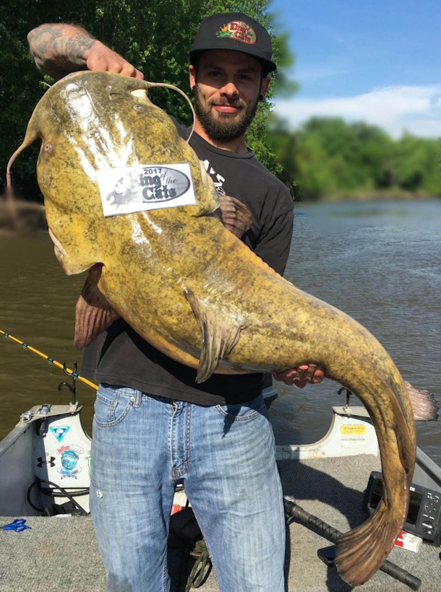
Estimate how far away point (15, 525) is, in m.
3.053
